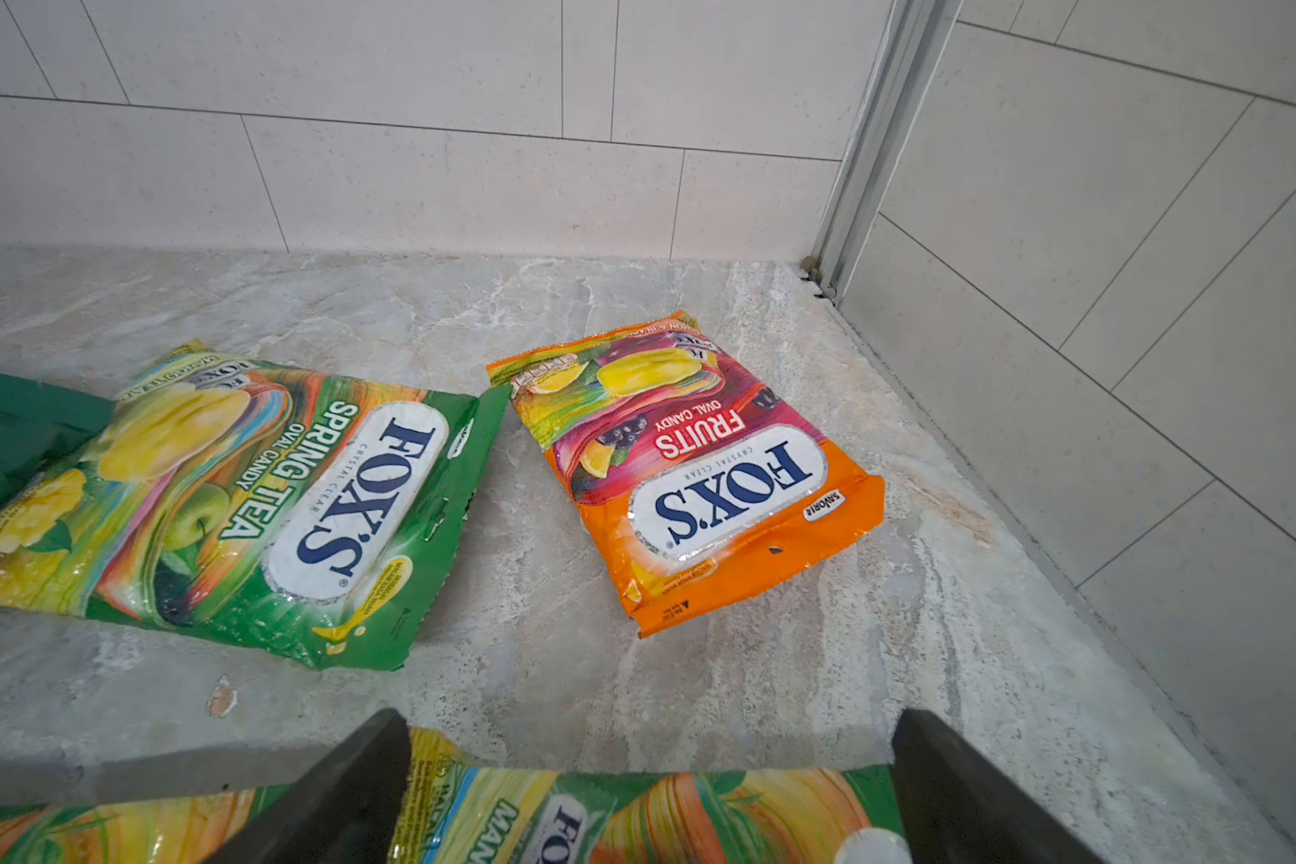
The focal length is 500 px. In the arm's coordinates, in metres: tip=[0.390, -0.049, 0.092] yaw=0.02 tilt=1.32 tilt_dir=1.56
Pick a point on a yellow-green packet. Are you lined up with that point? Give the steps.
Yellow-green packet: pixel (655, 815)
Where the gripper would land, going straight down: (634, 814)
Gap right in the picture ≈ 0.006 m
Gap up in the picture ≈ 0.001 m
Picture right, in the arm's axes = (cos(yaw), sin(yaw)) = (cos(0.02), sin(0.02)) = (1.000, 0.020)
Picture up, in the arm's axes = (-sin(yaw), cos(yaw)) = (-0.020, 1.000)
Move = gap right × picture right + gap up × picture up = 0.006 × (1.000, 0.020) + 0.001 × (-0.020, 1.000) = (0.006, 0.001) m
Goal = tip + move = (0.390, -0.049) + (0.006, 0.001) = (0.396, -0.048) m
Distance to move = √(0.006² + 0.001²) = 0.006 m
Lined up (within 0.02 m)? 0.006 < 0.02, so yes
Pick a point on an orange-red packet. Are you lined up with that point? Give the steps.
Orange-red packet: pixel (702, 469)
Where the gripper would land, going straight down: (634, 814)
Gap right in the picture ≈ 0.025 m
Gap up in the picture ≈ 0.117 m
Picture right, in the arm's axes = (cos(yaw), sin(yaw)) = (cos(0.02), sin(0.02)) = (1.000, 0.020)
Picture up, in the arm's axes = (-sin(yaw), cos(yaw)) = (-0.020, 1.000)
Move = gap right × picture right + gap up × picture up = 0.025 × (1.000, 0.020) + 0.117 × (-0.020, 1.000) = (0.023, 0.118) m
Goal = tip + move = (0.390, -0.049) + (0.023, 0.118) = (0.413, 0.069) m
Distance to move = √(0.023² + 0.118²) = 0.120 m
Lined up (within 0.02 m)? 0.120 ≥ 0.02, so no
